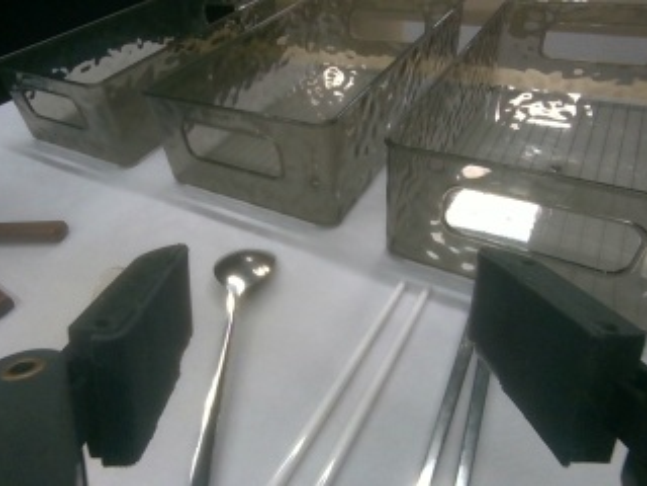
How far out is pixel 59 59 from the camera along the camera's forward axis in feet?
1.387

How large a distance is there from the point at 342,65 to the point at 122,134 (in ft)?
0.838

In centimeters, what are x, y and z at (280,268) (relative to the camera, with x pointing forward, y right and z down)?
(27.1, -2.7, 1.6)

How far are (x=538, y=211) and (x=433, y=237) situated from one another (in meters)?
0.054

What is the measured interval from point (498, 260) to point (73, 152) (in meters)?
0.421

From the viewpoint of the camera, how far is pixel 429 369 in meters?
0.214

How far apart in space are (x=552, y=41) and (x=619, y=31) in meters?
0.046

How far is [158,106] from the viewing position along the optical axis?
0.298m

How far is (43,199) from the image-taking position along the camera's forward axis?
0.346 meters

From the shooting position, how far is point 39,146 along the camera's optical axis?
416 millimetres

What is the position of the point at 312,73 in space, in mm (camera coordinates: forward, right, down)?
(483, -13, -186)

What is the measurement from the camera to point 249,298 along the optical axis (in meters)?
0.254

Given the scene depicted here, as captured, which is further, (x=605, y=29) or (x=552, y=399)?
(x=605, y=29)

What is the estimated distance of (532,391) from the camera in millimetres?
80

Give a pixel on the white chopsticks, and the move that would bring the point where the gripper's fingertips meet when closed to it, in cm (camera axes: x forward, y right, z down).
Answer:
(381, 373), offset (10.1, 2.7, 5.6)

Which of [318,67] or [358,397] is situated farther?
[318,67]

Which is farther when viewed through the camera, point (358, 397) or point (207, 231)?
point (207, 231)

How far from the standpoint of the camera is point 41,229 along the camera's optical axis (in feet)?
0.983
